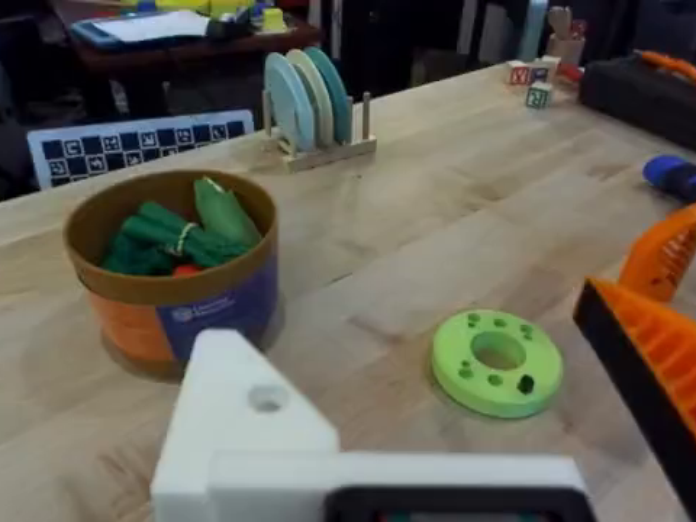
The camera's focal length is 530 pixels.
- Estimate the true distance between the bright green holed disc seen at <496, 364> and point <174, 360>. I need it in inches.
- Looks like 8.8 in.
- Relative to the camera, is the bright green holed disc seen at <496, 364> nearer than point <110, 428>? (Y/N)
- N
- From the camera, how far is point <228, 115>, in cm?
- Close to 159.7 cm.
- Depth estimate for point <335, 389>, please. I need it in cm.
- Point <335, 389> sits about 36.5 cm away.
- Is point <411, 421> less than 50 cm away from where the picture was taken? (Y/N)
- Y
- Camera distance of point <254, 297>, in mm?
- The camera is 343 mm from point <254, 297>.
